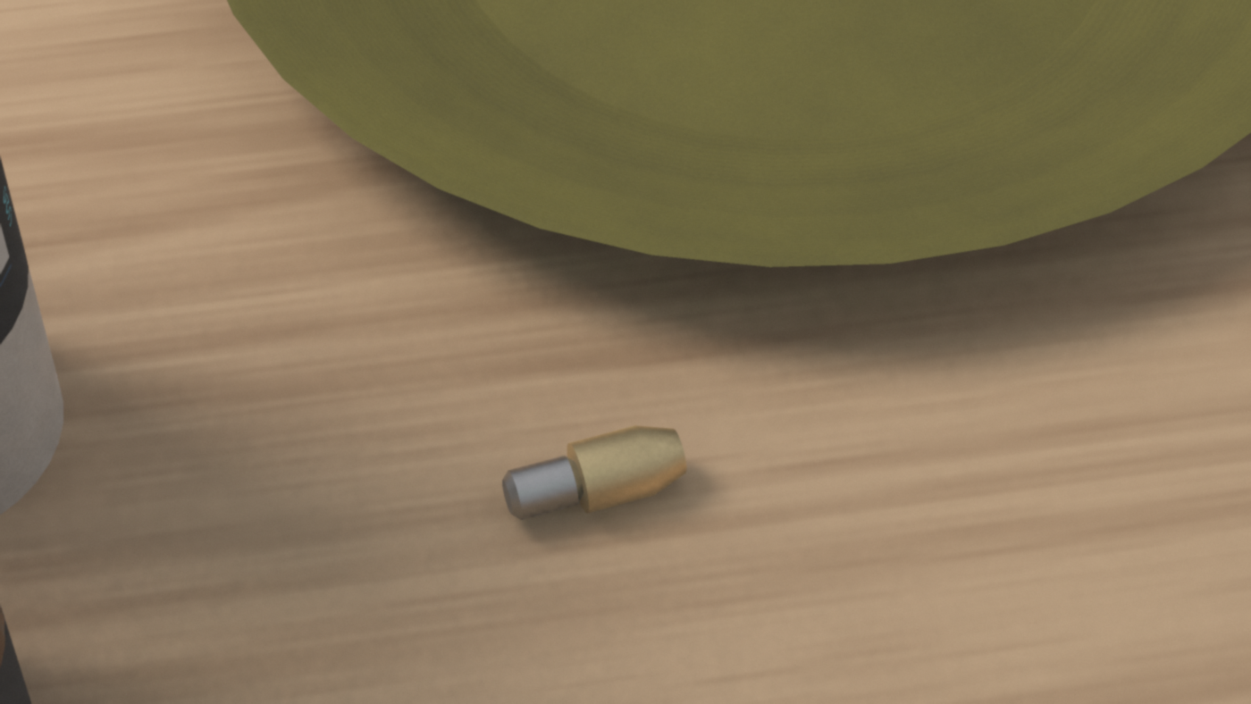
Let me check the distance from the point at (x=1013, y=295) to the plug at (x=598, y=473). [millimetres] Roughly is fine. 101 millimetres
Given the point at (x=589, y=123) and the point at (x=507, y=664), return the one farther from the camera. the point at (x=589, y=123)
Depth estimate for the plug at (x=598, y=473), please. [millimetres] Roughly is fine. 516 millimetres
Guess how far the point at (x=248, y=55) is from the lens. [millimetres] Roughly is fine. 609 millimetres
